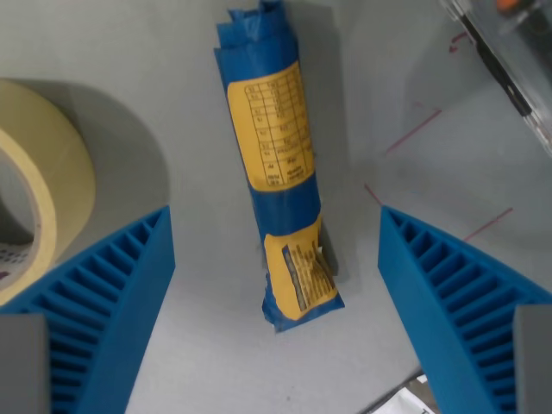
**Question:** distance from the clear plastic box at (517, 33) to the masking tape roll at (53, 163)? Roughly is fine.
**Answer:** Around 8 in, point to point.

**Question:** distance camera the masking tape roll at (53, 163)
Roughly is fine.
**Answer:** Roughly 9 in.

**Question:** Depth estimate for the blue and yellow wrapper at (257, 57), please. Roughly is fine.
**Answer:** The camera is 8 in from the blue and yellow wrapper at (257, 57).

